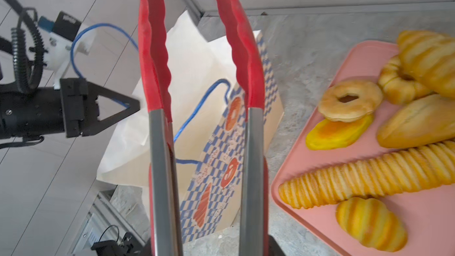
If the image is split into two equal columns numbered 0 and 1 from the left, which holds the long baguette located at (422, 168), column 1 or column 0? column 1
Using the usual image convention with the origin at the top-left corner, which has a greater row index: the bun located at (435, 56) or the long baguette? the long baguette
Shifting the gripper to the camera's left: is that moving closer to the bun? no
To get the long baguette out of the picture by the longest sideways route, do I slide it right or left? left
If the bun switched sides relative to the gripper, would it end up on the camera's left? yes
